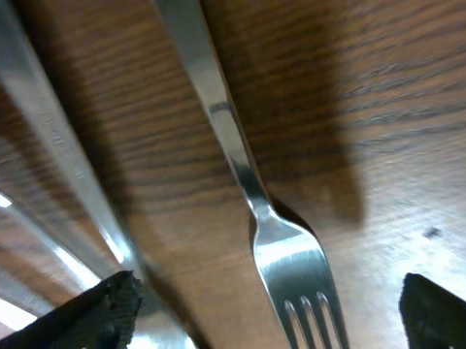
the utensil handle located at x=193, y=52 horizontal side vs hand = left
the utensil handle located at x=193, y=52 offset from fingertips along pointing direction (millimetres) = 36
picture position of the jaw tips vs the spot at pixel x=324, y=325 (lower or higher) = higher
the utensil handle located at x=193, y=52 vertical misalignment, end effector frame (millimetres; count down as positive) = -64
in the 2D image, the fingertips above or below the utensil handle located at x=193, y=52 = below
